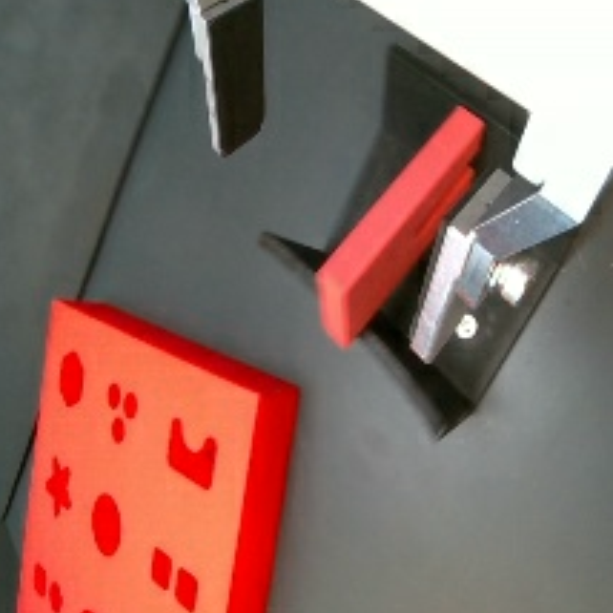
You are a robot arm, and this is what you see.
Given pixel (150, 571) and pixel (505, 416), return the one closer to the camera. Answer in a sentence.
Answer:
When pixel (150, 571) and pixel (505, 416) are compared by distance to the camera, the closer is pixel (505, 416).
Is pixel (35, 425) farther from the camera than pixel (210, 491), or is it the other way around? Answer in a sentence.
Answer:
Looking at pixel (35, 425) and pixel (210, 491), the one further back is pixel (35, 425).
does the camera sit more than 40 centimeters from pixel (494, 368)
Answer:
nope
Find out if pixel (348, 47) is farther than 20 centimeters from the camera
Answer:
yep
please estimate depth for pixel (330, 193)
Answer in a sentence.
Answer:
Seen from the camera, pixel (330, 193) lies at a depth of 30.7 centimeters.
